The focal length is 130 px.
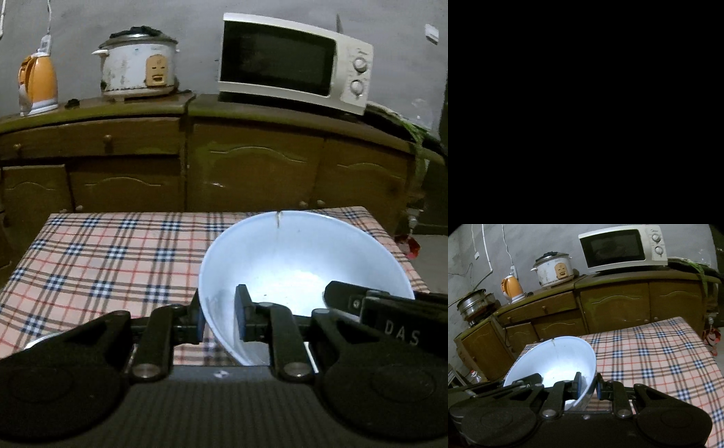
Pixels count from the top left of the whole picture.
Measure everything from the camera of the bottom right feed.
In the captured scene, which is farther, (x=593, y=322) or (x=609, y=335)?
(x=593, y=322)

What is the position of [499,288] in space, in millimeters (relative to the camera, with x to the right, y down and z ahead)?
(-1085, -710, 1222)

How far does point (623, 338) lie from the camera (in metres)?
0.537

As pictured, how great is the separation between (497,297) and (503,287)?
0.772 metres

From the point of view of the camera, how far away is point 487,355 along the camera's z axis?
0.932 meters

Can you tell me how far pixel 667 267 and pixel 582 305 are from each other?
0.614m

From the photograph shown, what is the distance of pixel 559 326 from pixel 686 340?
2.335 feet

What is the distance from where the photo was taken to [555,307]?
704mm

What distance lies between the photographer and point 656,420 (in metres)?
0.045

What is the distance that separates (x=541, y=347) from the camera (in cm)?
17.6

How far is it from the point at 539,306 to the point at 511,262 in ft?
2.962

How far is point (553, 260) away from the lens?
69.1 centimetres

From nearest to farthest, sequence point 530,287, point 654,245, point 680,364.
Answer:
point 680,364 < point 654,245 < point 530,287

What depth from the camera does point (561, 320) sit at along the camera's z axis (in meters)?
0.779

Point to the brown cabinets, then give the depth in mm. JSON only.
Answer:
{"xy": [620, 306], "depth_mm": 641}

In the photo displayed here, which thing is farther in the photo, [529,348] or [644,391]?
[529,348]

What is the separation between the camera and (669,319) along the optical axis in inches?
22.47

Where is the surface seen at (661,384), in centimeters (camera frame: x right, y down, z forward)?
(22.2, 11.5, 32.1)
